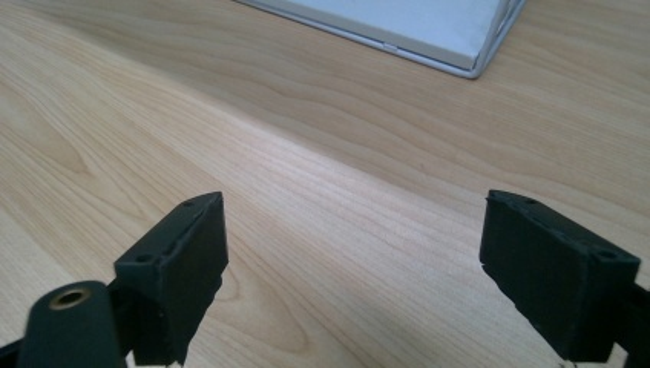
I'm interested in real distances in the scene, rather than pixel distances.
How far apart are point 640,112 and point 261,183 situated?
21.5cm

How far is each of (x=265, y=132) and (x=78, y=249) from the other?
0.364 feet

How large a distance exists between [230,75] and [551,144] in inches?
7.80

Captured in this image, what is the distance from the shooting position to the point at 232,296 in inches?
5.69

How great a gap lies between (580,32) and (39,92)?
375mm

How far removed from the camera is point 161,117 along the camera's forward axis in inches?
8.16

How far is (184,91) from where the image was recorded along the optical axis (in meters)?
0.219

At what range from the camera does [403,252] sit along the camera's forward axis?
151 millimetres

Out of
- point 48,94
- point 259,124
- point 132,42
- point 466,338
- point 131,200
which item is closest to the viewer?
point 466,338

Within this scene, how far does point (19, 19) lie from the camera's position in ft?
0.924

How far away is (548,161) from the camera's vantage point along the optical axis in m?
0.173

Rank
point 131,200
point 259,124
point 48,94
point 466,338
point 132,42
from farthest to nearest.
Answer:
1. point 132,42
2. point 48,94
3. point 259,124
4. point 131,200
5. point 466,338

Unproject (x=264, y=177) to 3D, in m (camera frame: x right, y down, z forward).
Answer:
(-0.032, -0.003, 0.178)

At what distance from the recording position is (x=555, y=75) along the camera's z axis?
0.678 feet

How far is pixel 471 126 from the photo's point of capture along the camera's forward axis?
189mm

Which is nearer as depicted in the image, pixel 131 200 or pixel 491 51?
pixel 131 200

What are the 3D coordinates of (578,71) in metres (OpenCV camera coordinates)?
(0.160, -0.071, 0.208)

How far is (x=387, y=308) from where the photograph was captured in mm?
138

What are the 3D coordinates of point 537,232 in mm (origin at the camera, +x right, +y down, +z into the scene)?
(48, 11, 75)

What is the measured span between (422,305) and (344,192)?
6.4cm

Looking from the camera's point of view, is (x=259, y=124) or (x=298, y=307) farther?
(x=259, y=124)

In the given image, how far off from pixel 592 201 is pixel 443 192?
0.230ft
